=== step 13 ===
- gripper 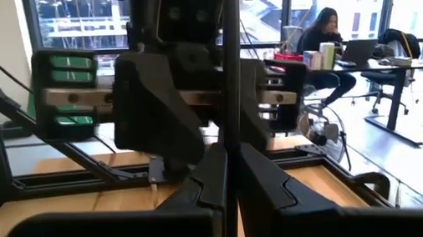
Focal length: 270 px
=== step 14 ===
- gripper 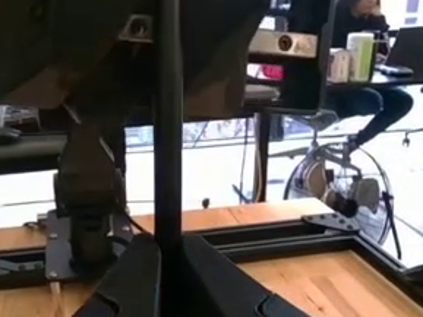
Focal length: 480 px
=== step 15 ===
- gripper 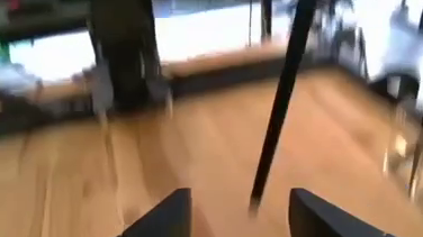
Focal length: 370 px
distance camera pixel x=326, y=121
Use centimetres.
53.2 centimeters.

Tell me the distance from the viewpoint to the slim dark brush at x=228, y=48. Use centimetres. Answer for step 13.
10.1 centimeters.

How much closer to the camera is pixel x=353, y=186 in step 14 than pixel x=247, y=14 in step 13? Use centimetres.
120.0 centimeters.

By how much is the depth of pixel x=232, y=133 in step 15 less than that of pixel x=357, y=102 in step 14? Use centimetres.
263.2 centimeters.

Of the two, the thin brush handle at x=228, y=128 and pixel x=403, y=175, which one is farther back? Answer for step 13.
Pixel x=403, y=175.

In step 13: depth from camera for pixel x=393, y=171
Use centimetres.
226.2 centimeters.

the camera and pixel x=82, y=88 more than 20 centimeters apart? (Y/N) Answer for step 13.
N.

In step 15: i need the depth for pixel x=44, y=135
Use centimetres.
55.5 centimeters.

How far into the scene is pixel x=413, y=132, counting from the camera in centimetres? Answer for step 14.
414.6 centimeters.

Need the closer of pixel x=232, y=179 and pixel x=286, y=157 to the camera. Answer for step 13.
Pixel x=232, y=179.

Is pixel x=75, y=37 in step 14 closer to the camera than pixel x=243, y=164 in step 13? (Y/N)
N.

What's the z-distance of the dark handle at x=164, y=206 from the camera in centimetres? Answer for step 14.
10.3 centimeters.

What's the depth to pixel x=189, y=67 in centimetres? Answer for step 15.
69.0 centimeters.

